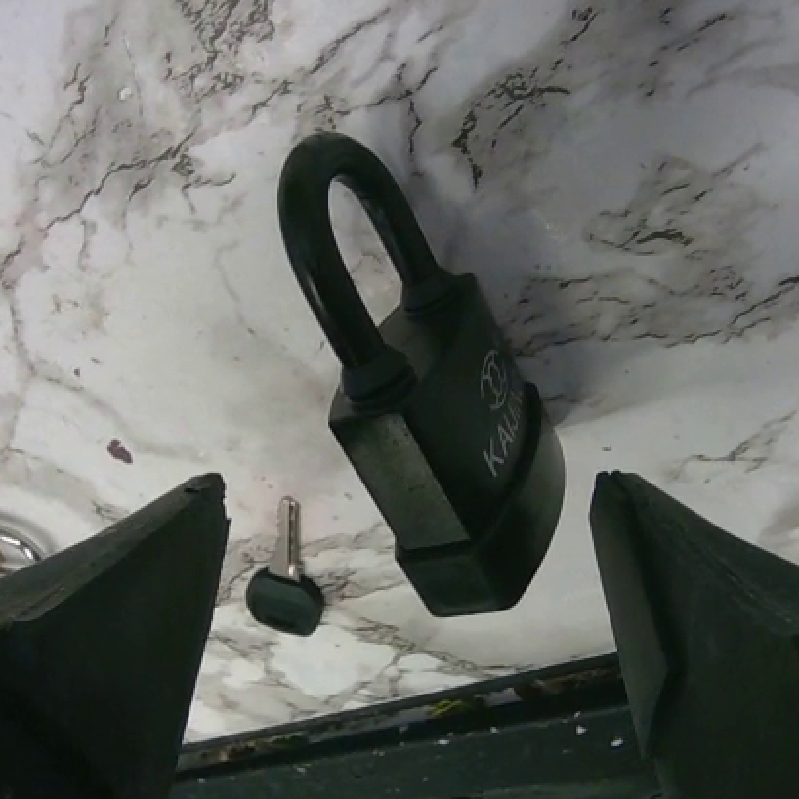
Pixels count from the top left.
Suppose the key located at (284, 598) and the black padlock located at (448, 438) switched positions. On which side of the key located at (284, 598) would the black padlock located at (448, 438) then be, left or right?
left
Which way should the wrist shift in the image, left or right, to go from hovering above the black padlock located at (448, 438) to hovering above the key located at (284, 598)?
left
